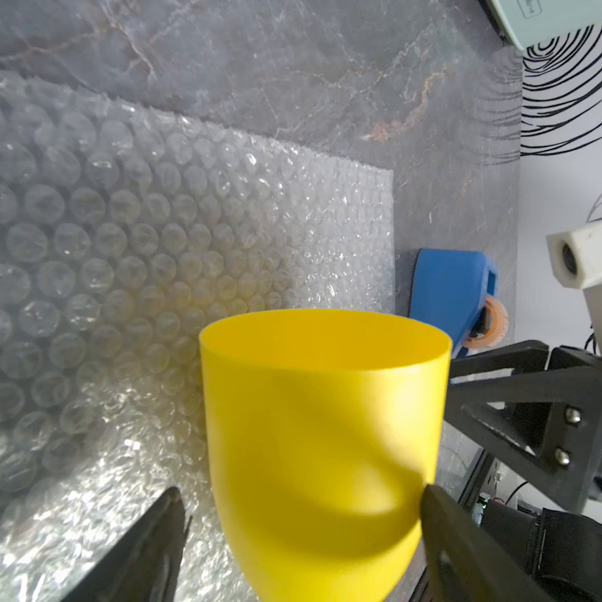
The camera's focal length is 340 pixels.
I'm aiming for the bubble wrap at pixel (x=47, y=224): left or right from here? left
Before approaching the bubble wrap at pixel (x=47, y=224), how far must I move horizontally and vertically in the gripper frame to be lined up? left: 6.9 cm; up: 6.5 cm
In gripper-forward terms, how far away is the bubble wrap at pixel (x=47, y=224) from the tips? 2.9 cm
